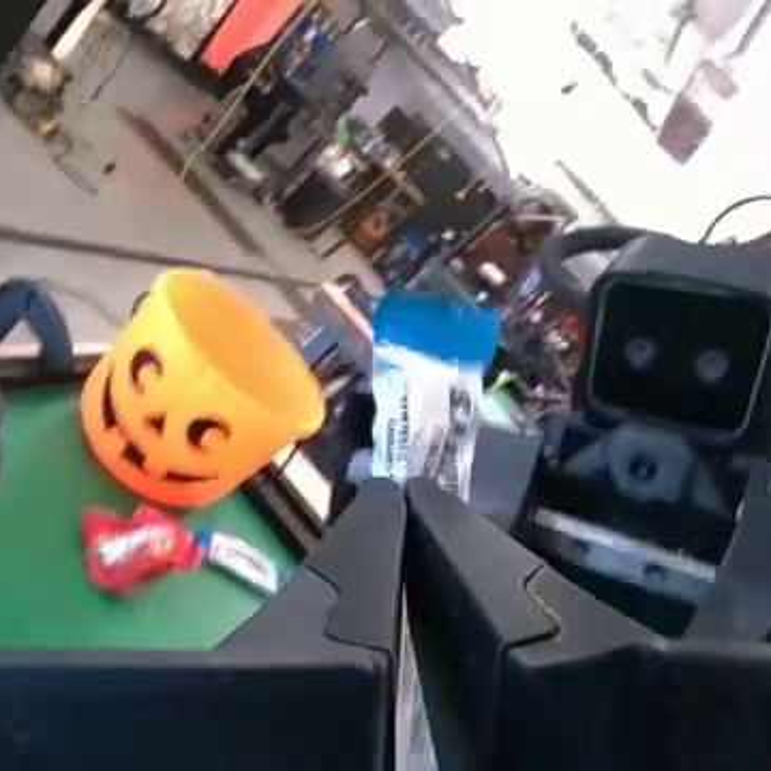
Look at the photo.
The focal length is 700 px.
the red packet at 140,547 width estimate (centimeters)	7
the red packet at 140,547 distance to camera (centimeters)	47
